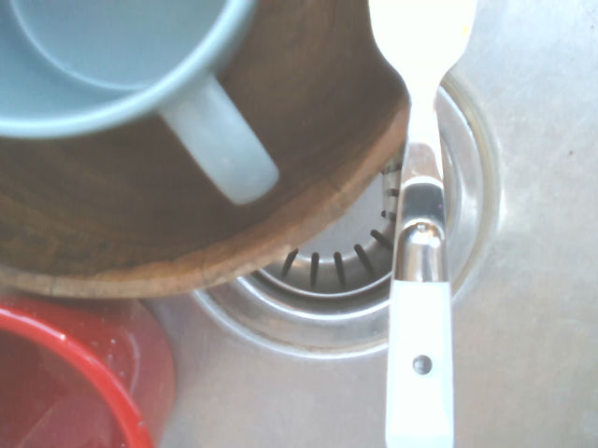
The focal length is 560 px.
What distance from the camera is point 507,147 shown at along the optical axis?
16.5 cm

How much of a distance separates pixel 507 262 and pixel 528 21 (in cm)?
7.0

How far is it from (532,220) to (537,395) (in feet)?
0.187

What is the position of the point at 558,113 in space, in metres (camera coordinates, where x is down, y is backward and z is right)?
(-0.030, -0.162, 0.073)

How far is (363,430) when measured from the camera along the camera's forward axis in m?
0.183

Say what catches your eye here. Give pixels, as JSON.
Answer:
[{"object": "drain", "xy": [346, 247]}, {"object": "red cup", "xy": [135, 350]}, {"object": "wooden bowl", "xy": [322, 177]}, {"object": "mug", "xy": [187, 89]}]

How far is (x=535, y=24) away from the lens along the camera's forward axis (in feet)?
0.513

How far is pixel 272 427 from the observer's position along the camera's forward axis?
0.184 metres

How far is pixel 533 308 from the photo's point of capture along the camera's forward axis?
0.176m

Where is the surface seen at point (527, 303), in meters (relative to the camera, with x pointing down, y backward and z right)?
(0.026, -0.175, 0.070)

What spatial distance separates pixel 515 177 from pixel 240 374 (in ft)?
0.341

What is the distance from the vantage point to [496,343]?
0.178 meters

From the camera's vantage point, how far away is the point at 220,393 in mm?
183

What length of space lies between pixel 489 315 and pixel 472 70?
0.074 m

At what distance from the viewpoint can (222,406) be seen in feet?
0.601
